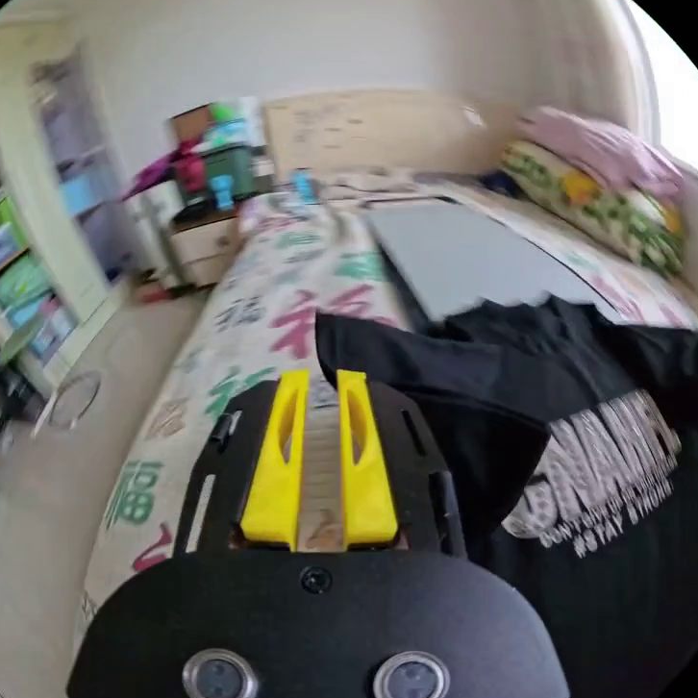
Estimate depth: the point at x=370, y=210. -> Approx. 110.1cm.
Please give distance of the point at x=169, y=436 from the point at x=208, y=242. -> Approx. 143.5cm.
Quick one: depth of the point at x=169, y=436? -> Approx. 33.3cm.
